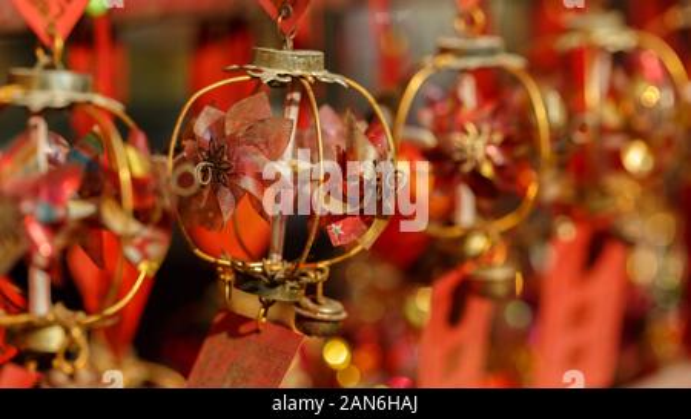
Query: Using depth, how far is the small gold bell seen at 318,316 from the red paper flower seen at 343,152 (centimeters)?
Result: 4.5 cm
Query: How long is the red paper flower seen at 343,152 physically (centimeters)?
Result: 3.6 cm
Query: Planning a pinch grasp on the gold wire frame seen at 320,148: how wide is it (centimeters)?
Result: 6.3 cm
